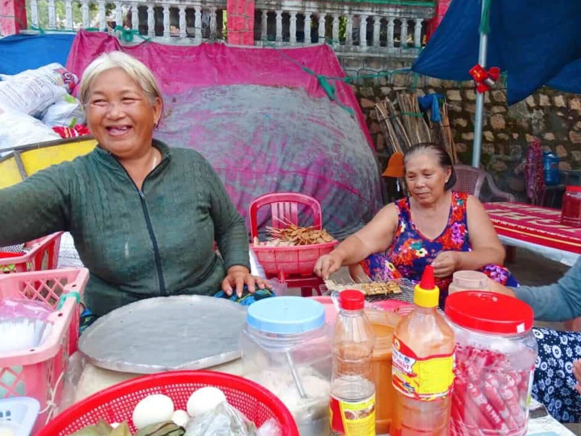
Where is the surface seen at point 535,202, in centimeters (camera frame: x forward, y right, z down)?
(635, 362, -23)

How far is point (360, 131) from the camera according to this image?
5764 millimetres

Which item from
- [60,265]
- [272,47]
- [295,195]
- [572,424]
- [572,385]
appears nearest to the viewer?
[572,385]

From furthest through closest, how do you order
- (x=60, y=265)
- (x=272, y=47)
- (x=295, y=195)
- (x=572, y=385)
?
(x=272, y=47), (x=295, y=195), (x=60, y=265), (x=572, y=385)

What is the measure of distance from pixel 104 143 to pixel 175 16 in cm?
634

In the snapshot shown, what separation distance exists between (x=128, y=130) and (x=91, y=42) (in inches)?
191

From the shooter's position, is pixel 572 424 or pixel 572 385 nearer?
pixel 572 385

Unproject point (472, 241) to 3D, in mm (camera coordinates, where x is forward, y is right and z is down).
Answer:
(2445, 1037, 133)

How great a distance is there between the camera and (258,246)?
2693mm

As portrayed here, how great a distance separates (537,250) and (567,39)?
9.96 ft

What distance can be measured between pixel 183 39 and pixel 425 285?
683 centimetres

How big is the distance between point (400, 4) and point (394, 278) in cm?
666

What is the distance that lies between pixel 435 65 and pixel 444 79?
33.0 inches

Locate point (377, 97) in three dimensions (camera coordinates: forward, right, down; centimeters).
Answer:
(718, 145, -201)

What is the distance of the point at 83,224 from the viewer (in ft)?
5.03

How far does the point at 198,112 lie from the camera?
17.3ft

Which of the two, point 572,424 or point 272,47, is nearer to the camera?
point 572,424

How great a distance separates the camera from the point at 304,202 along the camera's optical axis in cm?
354

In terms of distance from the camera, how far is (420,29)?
297 inches

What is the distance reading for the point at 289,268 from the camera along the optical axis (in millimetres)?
2767

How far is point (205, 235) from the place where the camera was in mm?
1704

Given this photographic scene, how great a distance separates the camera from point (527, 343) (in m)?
0.82

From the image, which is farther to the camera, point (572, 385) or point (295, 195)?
point (295, 195)
